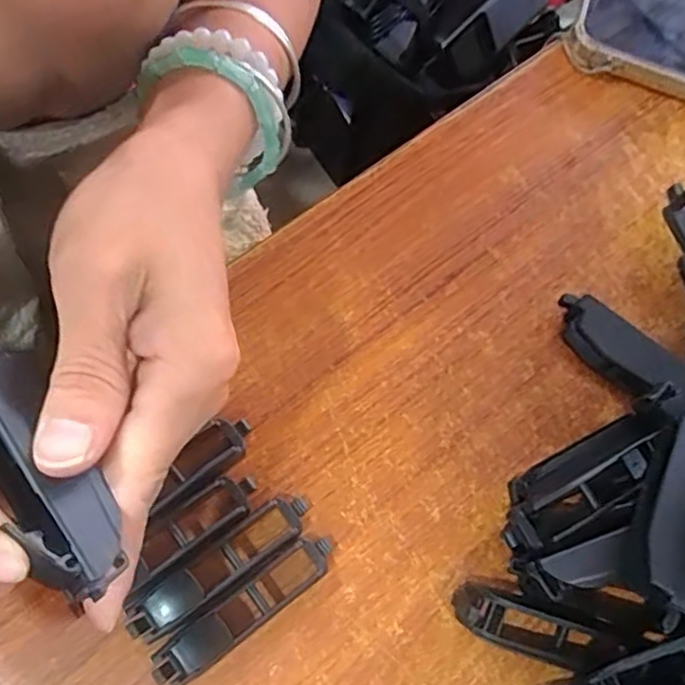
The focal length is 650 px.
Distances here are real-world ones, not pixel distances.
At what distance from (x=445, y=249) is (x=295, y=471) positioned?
12.3cm

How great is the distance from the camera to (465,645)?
242mm

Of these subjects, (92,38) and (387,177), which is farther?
(387,177)

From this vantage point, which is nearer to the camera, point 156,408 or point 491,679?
point 156,408

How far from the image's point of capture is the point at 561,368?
0.290m

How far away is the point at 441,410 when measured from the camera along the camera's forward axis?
276mm

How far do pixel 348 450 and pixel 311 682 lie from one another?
3.57 inches

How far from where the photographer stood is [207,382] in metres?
0.172

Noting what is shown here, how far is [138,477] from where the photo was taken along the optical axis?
0.554 ft

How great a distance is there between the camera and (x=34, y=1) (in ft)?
0.707

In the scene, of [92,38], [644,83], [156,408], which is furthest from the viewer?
[644,83]

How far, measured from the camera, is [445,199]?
0.314m

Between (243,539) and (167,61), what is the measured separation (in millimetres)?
181

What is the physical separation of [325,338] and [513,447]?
92 millimetres

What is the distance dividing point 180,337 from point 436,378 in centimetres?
13.8

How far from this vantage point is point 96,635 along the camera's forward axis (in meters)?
0.227

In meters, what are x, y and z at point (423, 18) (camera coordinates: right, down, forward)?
(0.076, -0.304, 0.678)

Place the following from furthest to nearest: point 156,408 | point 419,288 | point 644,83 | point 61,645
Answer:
point 644,83, point 419,288, point 61,645, point 156,408

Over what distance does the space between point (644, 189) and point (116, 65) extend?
24.7cm

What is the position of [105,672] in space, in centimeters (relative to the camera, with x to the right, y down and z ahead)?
(-8.7, 12.0, 22.3)

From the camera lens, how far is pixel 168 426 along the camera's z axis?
17.1 centimetres

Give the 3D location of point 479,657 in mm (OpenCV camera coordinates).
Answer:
(53, 123, 241)

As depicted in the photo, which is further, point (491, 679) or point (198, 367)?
point (491, 679)
